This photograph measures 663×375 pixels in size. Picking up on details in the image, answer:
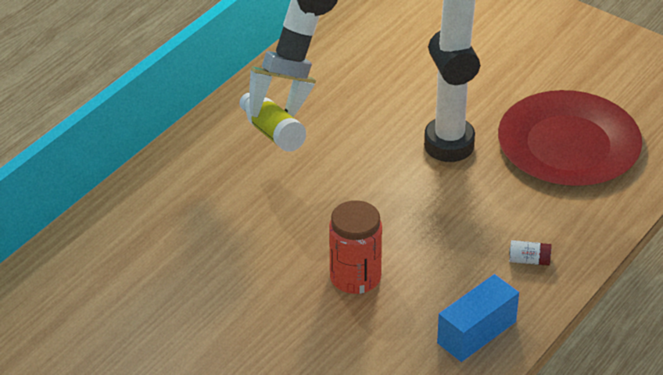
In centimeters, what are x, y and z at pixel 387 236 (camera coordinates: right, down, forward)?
(8.6, 7.5, 245.0)

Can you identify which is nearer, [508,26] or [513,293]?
[513,293]

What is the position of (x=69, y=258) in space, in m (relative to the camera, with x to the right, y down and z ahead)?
(-0.399, 0.109, 2.422)

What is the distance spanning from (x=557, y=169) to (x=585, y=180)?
0.053m

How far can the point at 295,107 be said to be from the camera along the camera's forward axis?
2449 mm

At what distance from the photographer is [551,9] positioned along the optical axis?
2.861 meters

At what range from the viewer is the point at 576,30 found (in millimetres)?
2816

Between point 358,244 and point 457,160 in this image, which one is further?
point 457,160

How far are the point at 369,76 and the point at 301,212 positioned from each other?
34.9 cm

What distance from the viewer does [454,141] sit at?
2555 mm

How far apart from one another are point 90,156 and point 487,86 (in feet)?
2.267

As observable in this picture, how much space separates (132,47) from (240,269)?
175.4 centimetres

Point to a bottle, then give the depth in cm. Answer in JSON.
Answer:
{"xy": [276, 124], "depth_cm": 238.4}

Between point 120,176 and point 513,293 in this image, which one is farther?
point 120,176

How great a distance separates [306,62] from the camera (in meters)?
2.419

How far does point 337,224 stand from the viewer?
2.287 m

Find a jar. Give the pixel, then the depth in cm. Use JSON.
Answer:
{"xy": [355, 247], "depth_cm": 228.7}

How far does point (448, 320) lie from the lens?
7.343 feet

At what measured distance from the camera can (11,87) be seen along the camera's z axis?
3937 mm
